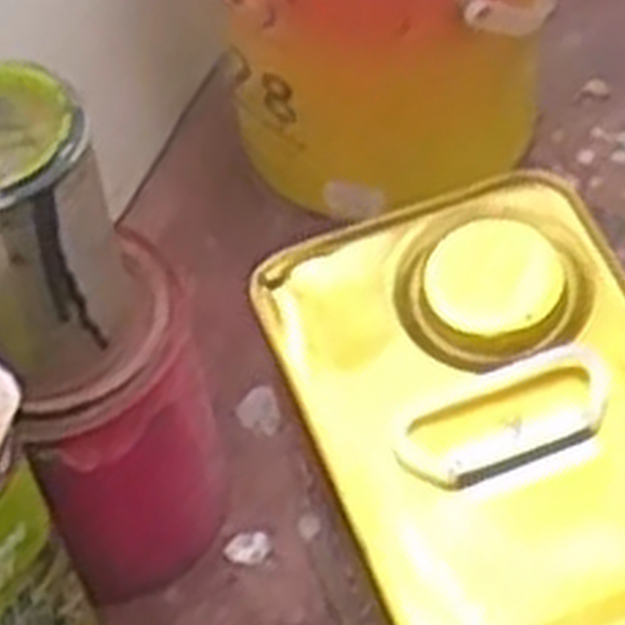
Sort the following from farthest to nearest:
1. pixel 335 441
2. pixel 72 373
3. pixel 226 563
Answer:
pixel 226 563 → pixel 72 373 → pixel 335 441

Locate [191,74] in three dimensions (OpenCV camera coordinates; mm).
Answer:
(-63, -124, 848)

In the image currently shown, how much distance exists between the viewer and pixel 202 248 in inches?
33.12

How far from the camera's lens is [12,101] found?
0.589 m

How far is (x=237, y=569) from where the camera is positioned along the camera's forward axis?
0.716m

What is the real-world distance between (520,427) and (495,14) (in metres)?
0.329

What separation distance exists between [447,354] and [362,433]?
0.126 ft

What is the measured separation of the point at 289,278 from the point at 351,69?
0.291 meters

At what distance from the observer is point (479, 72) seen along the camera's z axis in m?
0.760

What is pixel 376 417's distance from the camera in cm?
45.9

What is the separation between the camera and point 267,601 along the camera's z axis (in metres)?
0.702

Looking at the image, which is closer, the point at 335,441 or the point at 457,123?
the point at 335,441

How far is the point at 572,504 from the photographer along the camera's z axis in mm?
434

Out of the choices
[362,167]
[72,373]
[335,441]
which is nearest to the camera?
[335,441]

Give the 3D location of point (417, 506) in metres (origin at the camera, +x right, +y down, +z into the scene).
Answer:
(0.029, 0.054, 0.440)

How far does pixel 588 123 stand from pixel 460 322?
416mm

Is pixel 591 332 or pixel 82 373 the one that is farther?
pixel 82 373

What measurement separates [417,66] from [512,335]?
30.5 centimetres

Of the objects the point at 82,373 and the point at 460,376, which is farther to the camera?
the point at 82,373

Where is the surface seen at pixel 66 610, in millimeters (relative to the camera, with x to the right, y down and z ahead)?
(-96, 116, 624)

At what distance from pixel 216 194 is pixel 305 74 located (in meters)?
0.110

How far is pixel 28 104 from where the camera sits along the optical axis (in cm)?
58.8

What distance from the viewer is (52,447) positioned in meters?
0.607
